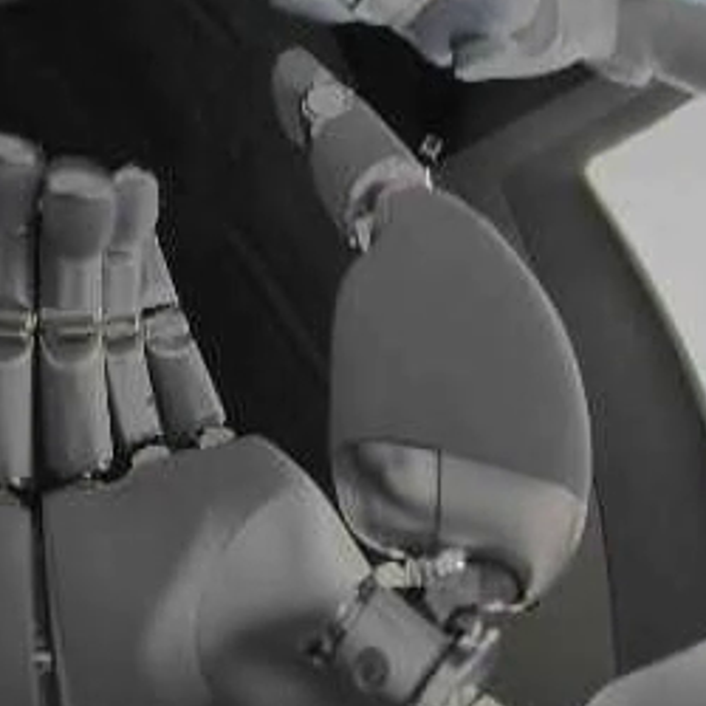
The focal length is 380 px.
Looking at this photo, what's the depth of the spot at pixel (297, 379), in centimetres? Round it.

128

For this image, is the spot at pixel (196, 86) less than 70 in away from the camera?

yes

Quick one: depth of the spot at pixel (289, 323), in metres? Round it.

1.28

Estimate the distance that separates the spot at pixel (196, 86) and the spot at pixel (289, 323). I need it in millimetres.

696

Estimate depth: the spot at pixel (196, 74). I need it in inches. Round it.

38

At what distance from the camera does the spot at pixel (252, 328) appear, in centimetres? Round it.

109

